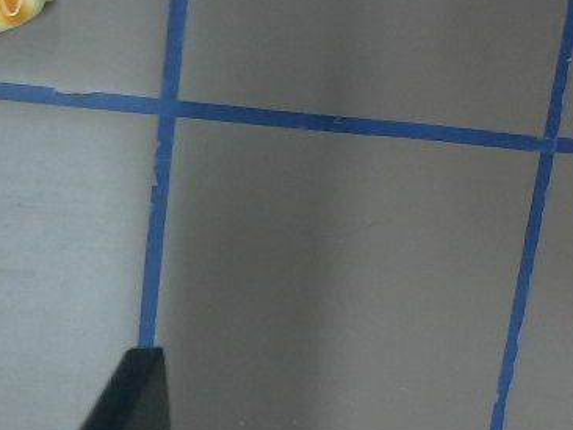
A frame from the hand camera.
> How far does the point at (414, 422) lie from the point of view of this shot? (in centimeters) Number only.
49.7
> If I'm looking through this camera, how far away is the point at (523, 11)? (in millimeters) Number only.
436
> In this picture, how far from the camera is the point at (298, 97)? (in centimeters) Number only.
43.7
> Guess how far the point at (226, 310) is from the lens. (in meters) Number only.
0.465
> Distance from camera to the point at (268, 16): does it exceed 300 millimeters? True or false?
True.
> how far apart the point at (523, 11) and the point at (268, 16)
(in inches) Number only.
6.2
